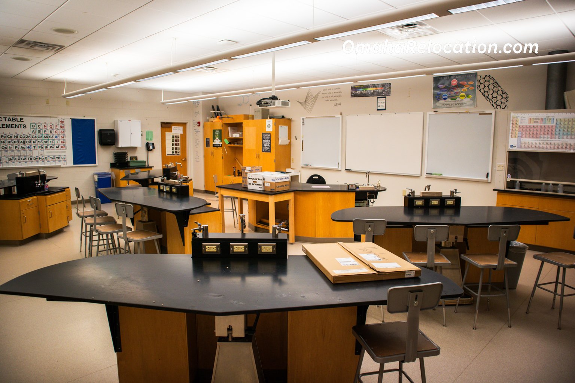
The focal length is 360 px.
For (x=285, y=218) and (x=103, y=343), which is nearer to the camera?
(x=103, y=343)

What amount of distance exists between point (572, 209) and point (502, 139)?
62.7 inches

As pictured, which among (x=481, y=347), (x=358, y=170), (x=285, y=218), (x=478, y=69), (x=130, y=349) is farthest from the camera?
(x=358, y=170)

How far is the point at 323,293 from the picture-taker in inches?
75.9

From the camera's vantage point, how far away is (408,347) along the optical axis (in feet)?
6.14

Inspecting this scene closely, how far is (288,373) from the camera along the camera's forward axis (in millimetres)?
2258

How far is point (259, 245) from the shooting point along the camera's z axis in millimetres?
2453

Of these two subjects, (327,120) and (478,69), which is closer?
(478,69)

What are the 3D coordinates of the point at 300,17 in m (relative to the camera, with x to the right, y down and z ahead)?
(0.14, -1.89, 3.91)

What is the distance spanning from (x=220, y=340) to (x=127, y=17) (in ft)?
12.1

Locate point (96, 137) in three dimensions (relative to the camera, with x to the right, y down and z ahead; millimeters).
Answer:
(-5090, -1426, 9586)

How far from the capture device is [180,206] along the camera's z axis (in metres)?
4.50

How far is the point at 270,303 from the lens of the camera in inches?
70.7

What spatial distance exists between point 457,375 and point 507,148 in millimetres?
4428

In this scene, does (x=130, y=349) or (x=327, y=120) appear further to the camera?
(x=327, y=120)

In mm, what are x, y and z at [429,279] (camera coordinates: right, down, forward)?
(844, 525, 2139)

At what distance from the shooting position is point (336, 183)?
870 centimetres

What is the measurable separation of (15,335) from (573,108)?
7320 mm

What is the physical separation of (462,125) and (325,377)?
5.77 meters

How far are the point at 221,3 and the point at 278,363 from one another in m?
3.28

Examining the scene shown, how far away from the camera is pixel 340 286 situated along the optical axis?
202 cm

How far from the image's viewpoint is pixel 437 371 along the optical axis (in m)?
2.71

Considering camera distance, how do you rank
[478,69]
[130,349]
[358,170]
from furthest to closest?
[358,170], [478,69], [130,349]
